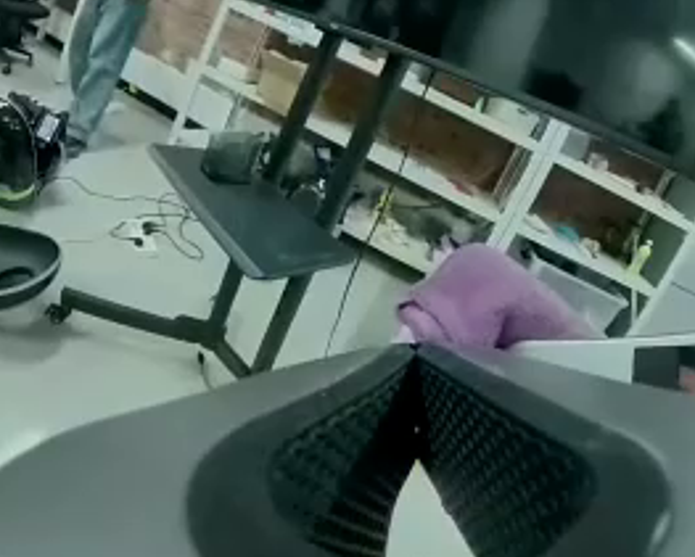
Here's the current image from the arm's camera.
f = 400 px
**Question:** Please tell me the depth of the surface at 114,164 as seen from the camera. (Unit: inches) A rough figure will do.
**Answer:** The camera is 76 inches from the surface at 114,164.

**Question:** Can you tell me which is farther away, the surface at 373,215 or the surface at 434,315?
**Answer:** The more distant is the surface at 373,215.

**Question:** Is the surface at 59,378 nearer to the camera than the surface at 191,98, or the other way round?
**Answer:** The surface at 59,378 is closest.

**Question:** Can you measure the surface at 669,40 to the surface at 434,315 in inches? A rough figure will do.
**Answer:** They're about 17 inches apart.

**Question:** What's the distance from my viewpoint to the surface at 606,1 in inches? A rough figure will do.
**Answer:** I'd say 13 inches.

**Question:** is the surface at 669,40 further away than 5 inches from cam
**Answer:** Yes

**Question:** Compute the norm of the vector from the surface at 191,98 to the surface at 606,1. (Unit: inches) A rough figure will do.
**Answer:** My estimate is 94 inches.

